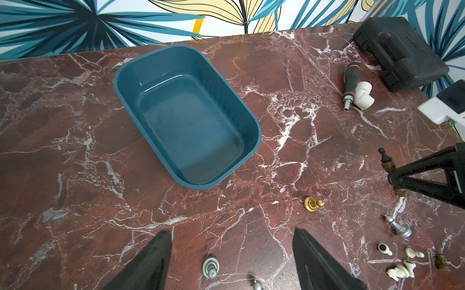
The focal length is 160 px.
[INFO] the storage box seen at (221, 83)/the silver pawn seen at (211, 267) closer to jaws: the silver pawn
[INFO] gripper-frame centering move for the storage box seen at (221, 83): left 1.9 cm; up 4.7 cm
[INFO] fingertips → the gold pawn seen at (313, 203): 26.7 cm
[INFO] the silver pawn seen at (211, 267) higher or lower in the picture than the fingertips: lower
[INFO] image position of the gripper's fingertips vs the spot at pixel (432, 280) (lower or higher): higher
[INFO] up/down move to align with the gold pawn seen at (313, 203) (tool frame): down 14.3 cm
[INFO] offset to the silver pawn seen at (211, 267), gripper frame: left 3.1 cm; down 17.8 cm; forward 7.8 cm
